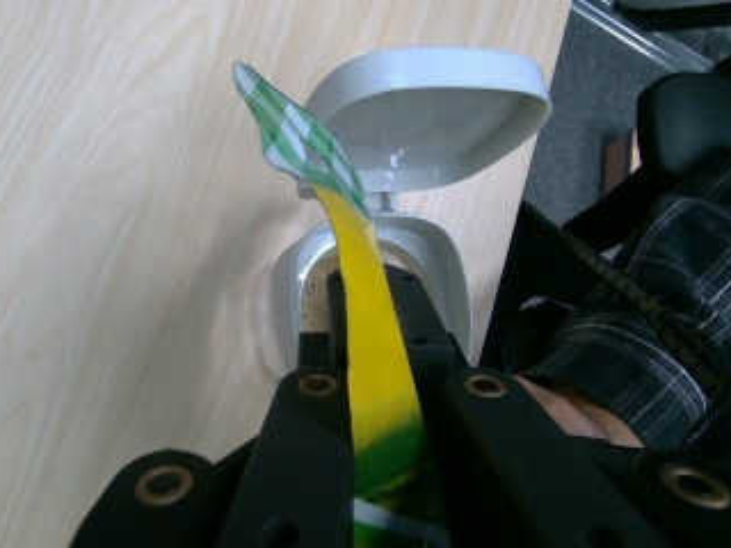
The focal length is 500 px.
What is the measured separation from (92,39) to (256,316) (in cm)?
18.3

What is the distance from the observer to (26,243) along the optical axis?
9.61 inches

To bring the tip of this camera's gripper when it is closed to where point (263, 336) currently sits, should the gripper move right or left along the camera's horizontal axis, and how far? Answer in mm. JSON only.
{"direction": "left", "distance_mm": 59}

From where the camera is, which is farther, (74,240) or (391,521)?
(74,240)

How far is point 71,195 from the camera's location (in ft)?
0.84

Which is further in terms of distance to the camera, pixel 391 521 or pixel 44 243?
pixel 44 243

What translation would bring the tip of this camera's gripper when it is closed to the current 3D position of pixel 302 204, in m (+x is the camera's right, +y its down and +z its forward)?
(-0.039, -0.050, 0.184)

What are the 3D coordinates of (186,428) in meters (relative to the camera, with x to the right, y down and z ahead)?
(-0.096, 0.083, 0.259)

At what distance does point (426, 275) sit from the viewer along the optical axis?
0.726 ft

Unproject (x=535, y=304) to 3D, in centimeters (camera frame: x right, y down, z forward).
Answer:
(13.5, 2.5, 40.7)

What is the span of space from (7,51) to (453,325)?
27.5cm

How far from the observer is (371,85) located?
0.413ft

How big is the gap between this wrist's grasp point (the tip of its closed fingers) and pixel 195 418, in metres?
0.19

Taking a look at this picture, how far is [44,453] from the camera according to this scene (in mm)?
234

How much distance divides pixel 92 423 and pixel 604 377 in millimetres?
270

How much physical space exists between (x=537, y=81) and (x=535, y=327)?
0.981ft

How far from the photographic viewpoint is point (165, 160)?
274 mm

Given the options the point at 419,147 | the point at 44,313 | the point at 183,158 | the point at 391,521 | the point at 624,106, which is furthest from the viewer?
the point at 624,106

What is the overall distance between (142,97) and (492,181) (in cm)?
22.8

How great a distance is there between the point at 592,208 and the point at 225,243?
0.43m

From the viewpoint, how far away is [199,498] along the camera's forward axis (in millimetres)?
54

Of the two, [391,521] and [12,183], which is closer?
[391,521]

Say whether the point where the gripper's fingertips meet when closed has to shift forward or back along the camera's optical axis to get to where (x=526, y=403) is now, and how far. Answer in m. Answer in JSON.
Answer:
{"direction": "back", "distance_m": 0.044}

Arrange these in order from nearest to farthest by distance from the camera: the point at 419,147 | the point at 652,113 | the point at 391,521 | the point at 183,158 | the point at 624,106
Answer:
the point at 391,521 → the point at 419,147 → the point at 183,158 → the point at 652,113 → the point at 624,106

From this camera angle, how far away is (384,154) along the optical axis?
18.5 cm

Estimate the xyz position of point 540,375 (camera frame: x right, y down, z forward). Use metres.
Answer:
(0.100, 0.059, 0.295)

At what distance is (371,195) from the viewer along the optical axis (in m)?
0.20
